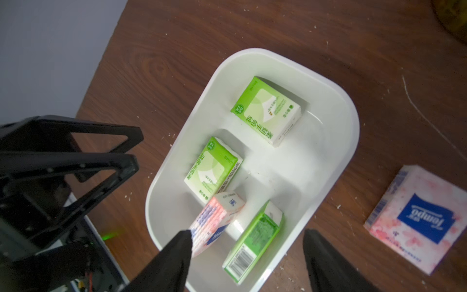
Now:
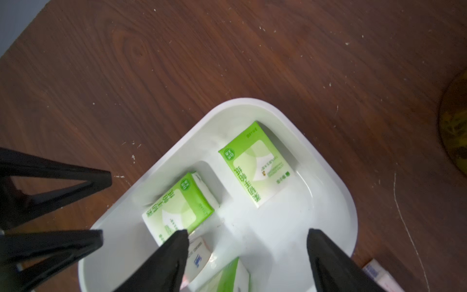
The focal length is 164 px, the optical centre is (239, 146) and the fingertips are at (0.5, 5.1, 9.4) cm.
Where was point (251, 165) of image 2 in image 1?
[259, 110]
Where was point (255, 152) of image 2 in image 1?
[260, 99]
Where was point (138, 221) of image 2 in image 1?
[183, 190]
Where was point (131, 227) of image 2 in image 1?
[179, 194]
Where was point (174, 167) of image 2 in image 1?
[198, 134]
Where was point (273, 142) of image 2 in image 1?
[274, 89]
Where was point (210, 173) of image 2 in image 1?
[230, 137]
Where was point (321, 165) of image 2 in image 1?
[317, 79]
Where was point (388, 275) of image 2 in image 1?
[417, 167]
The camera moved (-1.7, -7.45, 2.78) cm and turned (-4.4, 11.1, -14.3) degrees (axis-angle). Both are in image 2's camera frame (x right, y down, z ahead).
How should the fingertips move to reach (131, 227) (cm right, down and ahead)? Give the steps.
Same point in image 1: (179, 194)
Lens distortion: small
With the camera's turn undone = (179, 194) rotated by (4.4, -11.1, 14.3) degrees = (132, 163)
Parallax in y = 163 − 227 = -64 px
Pixels from centre = 163 − 146 = 17 px
Depth = (focal length × move down − pixels from centre × move ahead) / parallax = (164 × (-7.45) − 17 × 2.78) / (-64) = (-1221.8 − 47.26) / (-64) = -1269.06 / (-64) = 19.8 cm
Right of the camera ≈ -13.1 cm
Down from the camera ≈ 9.1 cm
Offset = (right, down, depth) − fingertips = (-13.1, 9.1, 19.8) − (0.5, 5.1, 9.4) = (-13.6, 4.0, 10.4) cm
Between the fingers? no
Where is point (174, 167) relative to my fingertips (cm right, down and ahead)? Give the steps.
Same point in image 1: (198, 134)
Lens distortion: small
With the camera's turn undone = (198, 134) rotated by (4.4, -11.1, 14.3) degrees = (168, 105)
Parallax in y = 105 − 167 = -62 px
Pixels from centre = 105 − 146 = -41 px
Depth = (focal length × move down − pixels from centre × move ahead) / parallax = (164 × (-7.45) − (-41) × 2.78) / (-62) = (-1221.8 − (-113.98)) / (-62) = -1107.82 / (-62) = 17.9 cm
Right of the camera = (x − centre x) × depth / focal length = (174 − 239) × 17.9 / 164 = -7.1 cm
Down from the camera = (y − centre y) × depth / focal length = (167 − 146) × 17.9 / 164 = 2.3 cm
Offset = (right, down, depth) − fingertips = (-7.1, 2.3, 17.9) − (0.5, 5.1, 9.4) = (-7.6, -2.8, 8.5) cm
Between the fingers? no
